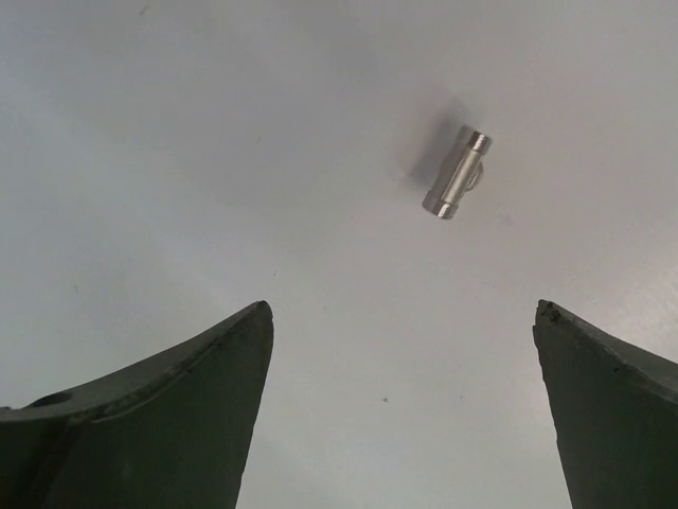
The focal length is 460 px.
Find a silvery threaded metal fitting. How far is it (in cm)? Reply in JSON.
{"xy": [460, 169], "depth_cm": 26.1}
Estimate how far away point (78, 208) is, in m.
0.35
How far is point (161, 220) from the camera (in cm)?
33.7
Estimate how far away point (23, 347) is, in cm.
39.5
